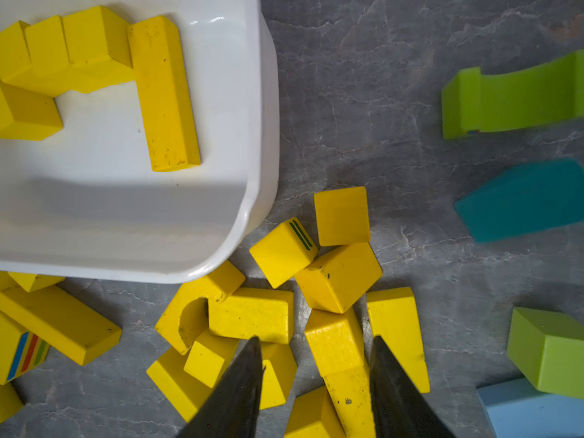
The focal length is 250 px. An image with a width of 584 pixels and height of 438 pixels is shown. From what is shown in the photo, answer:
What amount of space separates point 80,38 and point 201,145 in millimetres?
90

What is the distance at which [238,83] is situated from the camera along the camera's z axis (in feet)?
0.562

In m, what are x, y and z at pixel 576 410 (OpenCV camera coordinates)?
(0.165, 0.103, 0.130)

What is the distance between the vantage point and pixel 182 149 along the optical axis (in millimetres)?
171

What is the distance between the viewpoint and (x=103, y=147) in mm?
208

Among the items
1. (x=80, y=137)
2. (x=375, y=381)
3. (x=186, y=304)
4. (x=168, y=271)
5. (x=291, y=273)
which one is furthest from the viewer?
(x=80, y=137)

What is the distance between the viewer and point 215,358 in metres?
0.178

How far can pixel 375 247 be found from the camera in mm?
163

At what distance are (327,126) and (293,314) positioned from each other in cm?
12.7

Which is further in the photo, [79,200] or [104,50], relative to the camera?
[79,200]

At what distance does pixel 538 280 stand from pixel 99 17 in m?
0.310

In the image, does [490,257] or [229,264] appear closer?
[490,257]

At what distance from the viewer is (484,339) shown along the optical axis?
15.2 centimetres

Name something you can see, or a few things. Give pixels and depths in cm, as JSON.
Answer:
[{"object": "white tub", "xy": [264, 95], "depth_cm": 10.8}, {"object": "yellow bar", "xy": [339, 341], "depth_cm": 14.8}]

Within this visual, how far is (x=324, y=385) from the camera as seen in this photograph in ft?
0.614

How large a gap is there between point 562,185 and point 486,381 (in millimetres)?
126

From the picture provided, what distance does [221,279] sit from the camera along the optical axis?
17.2 centimetres

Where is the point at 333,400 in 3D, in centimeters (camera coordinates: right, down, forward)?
(3.0, 11.6, 17.0)
